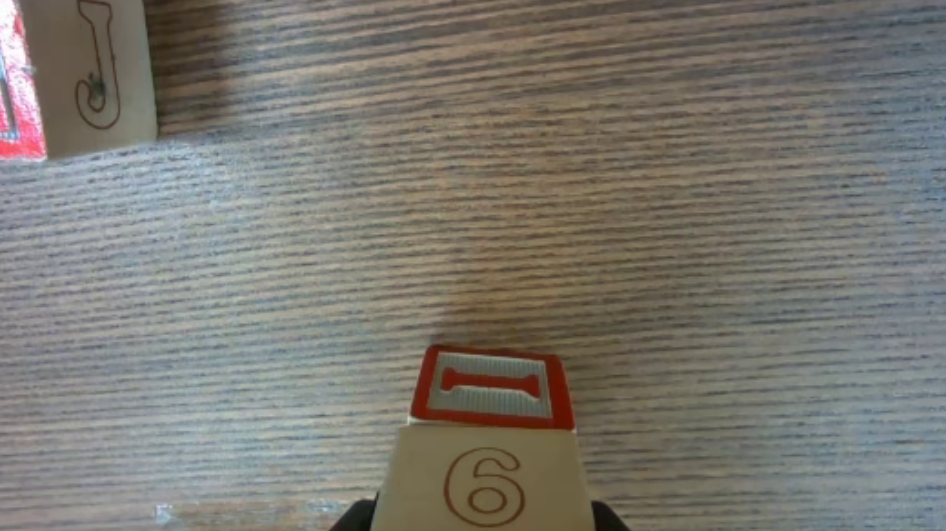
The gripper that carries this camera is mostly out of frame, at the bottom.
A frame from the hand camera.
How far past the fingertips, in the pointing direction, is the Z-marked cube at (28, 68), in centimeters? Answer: Approx. 1.9 cm.
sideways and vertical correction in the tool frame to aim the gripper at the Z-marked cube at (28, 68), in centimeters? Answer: Left by 6.5 cm; up by 6.8 cm.
